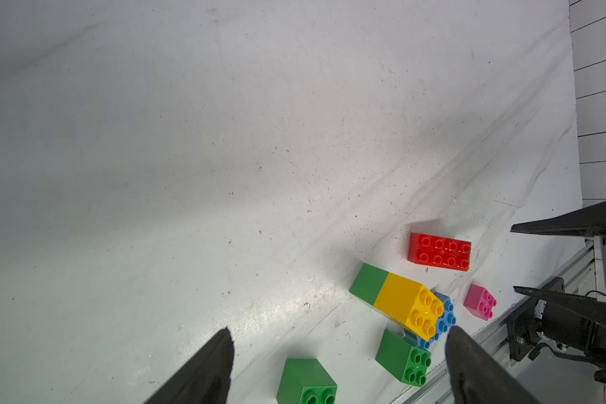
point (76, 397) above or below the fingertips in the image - below
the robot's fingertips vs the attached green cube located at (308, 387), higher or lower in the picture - higher
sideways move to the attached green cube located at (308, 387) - 1.6 cm left
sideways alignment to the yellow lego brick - 6.0 cm right
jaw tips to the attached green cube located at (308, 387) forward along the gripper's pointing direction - 4.4 cm
